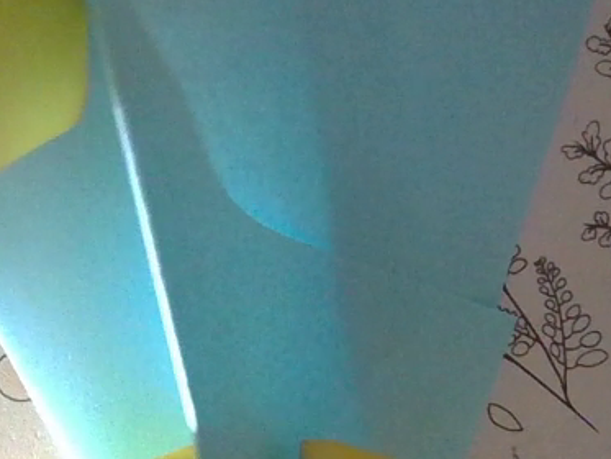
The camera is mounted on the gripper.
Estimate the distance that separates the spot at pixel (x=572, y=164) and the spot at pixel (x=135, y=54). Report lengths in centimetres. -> around 6.9 cm
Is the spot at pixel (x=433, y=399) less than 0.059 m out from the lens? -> no
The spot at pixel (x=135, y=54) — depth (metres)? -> around 0.095 m
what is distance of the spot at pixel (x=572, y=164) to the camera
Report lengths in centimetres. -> around 10.2 cm
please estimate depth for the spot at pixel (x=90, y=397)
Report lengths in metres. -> around 0.097 m
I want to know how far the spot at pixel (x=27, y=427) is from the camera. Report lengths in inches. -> around 3.8 in
